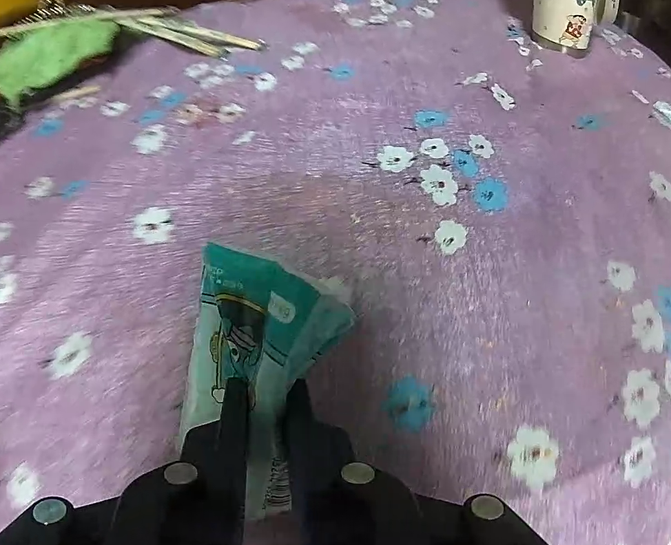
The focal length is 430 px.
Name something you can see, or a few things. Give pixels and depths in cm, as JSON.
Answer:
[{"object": "teal snack wrapper", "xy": [259, 327], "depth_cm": 10.8}]

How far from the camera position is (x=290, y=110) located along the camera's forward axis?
0.29 meters

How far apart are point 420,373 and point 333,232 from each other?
0.09m

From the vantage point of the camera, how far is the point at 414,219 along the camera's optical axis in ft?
0.72

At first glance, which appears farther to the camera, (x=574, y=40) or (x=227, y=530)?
(x=574, y=40)

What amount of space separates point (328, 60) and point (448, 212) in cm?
19.8

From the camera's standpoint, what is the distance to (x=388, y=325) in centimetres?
18.4

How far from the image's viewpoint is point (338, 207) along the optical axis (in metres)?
0.23

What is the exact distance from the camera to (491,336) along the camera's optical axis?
0.588ft

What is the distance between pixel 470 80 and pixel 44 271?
0.34 m

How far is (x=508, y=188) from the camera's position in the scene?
0.23 meters

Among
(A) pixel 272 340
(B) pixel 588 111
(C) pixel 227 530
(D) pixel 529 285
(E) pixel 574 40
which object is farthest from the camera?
(E) pixel 574 40

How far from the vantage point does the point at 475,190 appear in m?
0.23

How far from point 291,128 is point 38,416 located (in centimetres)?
23.1

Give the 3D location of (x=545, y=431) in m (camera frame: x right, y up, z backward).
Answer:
(0.090, -0.063, -0.151)

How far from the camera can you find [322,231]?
216 millimetres

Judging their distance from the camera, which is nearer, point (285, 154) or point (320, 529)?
point (320, 529)

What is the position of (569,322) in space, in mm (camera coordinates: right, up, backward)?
(114, -23, -180)
